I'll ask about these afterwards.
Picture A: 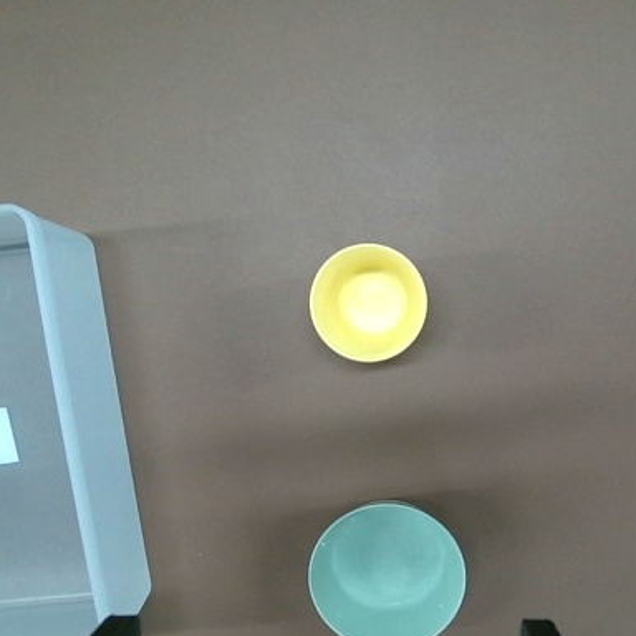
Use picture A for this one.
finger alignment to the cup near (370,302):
0.6 centimetres to the right / 9.7 centimetres up
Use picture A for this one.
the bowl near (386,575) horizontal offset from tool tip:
2.0 centimetres to the right
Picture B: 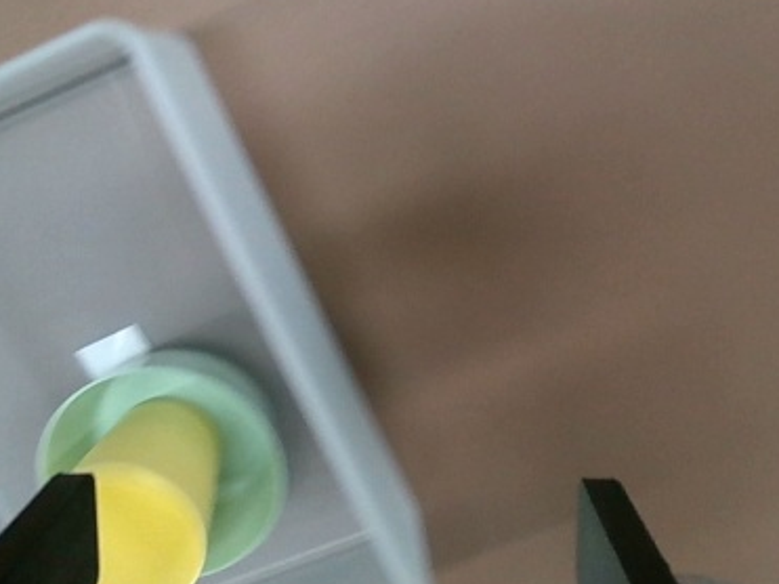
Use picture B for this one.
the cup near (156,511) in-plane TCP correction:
7.9 centimetres to the left / 7.3 centimetres down
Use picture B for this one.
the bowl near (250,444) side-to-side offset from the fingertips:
6.0 centimetres to the left
